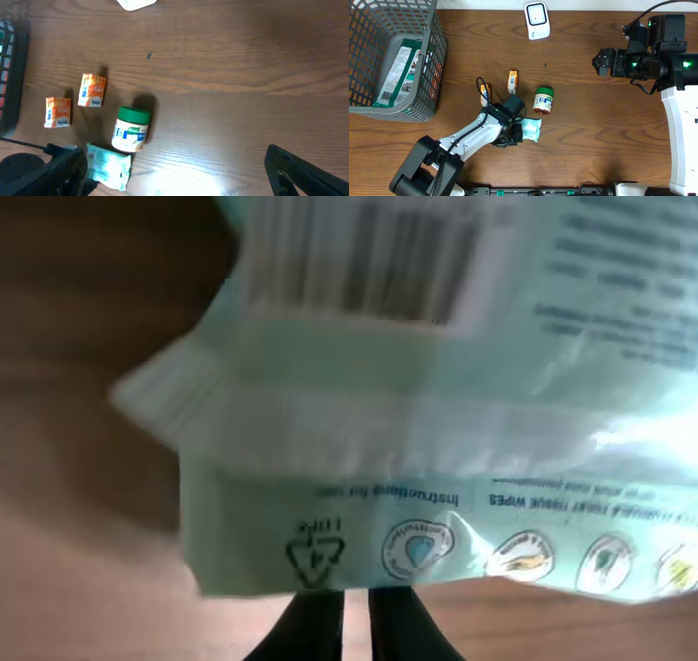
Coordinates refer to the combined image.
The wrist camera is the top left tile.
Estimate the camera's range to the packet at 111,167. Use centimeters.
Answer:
39.9 centimeters
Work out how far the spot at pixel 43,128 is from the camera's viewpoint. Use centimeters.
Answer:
49.3 centimeters
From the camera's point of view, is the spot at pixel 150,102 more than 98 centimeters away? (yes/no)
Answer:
No
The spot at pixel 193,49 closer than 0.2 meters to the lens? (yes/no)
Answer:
No
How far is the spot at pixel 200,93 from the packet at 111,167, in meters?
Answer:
0.258 meters
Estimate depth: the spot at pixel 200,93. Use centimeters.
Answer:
37.8 centimeters
